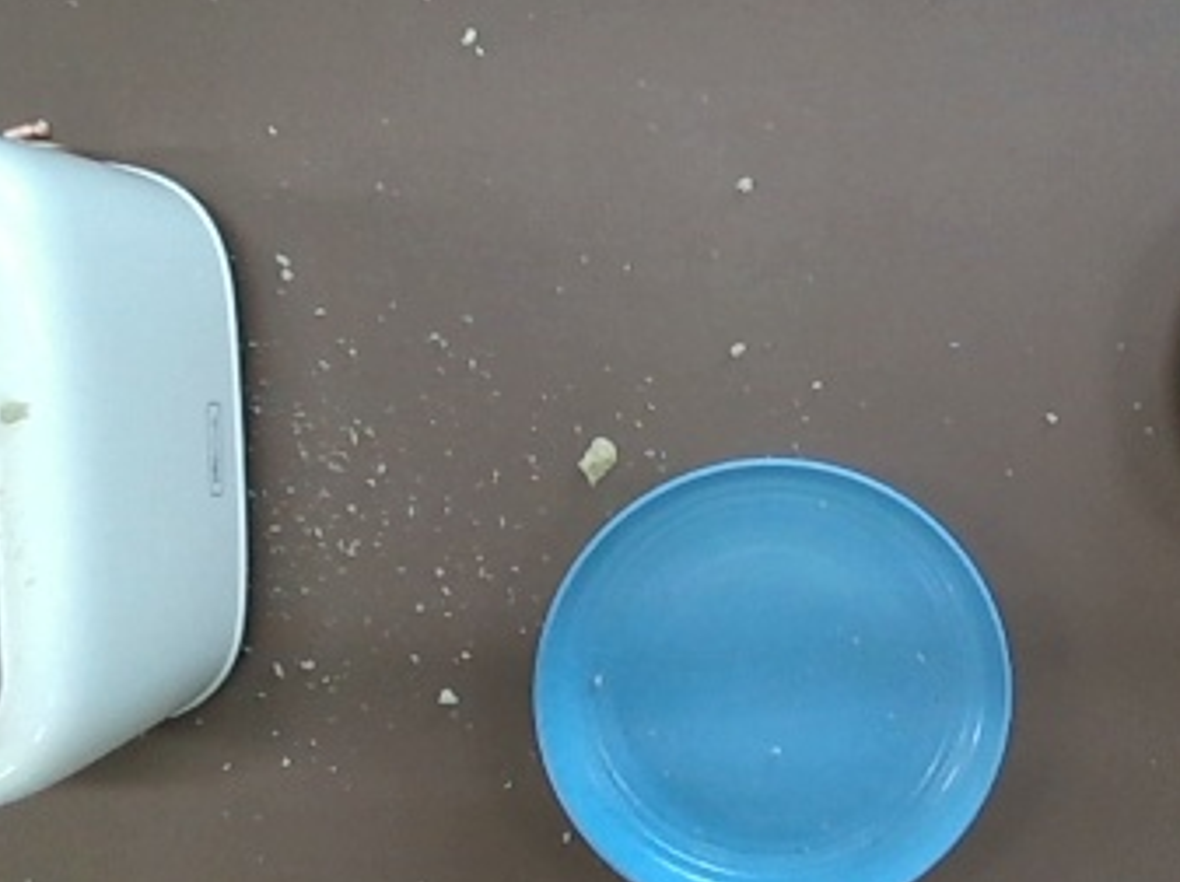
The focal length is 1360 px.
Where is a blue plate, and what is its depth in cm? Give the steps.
Location: (775, 670)
Edge pixels: (537, 693), (1010, 693)
Apparent size = 1010 - 537 = 473 px
Actual size ≈ 19.8 cm
Depth = focal length * actual size / apparent size = 1360 * 19.8 / 473 = 56.9 cm
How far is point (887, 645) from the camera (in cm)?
57.9
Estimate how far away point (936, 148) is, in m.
0.573
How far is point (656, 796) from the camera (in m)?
0.585
